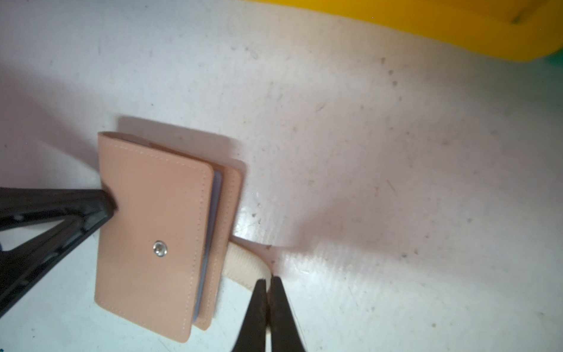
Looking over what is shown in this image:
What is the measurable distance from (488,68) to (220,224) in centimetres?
15.1

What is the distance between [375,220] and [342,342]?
8.0 cm

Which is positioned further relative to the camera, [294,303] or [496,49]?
[294,303]

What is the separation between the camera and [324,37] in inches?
3.83

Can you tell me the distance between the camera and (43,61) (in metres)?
0.106

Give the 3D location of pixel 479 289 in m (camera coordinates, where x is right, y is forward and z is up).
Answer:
(0.110, 0.118, -0.059)

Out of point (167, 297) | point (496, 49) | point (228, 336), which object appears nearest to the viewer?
point (496, 49)

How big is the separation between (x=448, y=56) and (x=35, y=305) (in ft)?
1.015

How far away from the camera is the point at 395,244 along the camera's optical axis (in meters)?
0.116

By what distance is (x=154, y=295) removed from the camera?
11.7 centimetres

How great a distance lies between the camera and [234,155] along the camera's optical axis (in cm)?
11.0

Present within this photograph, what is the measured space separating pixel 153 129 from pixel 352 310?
15.6 cm

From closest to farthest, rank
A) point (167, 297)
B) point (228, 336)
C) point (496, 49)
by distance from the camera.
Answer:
point (496, 49) < point (167, 297) < point (228, 336)

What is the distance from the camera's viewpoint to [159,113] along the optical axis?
108mm

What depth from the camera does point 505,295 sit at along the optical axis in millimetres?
117

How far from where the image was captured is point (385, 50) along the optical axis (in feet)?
0.320

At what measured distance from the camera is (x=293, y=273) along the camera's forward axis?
0.411ft

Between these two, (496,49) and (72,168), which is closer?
(496,49)

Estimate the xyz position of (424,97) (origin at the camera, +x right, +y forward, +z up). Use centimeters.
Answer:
(6.9, 10.1, 3.6)

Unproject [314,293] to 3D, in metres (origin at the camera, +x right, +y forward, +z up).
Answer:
(0.020, 0.127, -0.069)

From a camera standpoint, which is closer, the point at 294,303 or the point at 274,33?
the point at 274,33

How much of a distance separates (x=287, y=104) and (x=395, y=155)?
61 millimetres

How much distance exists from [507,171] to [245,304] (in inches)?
6.30
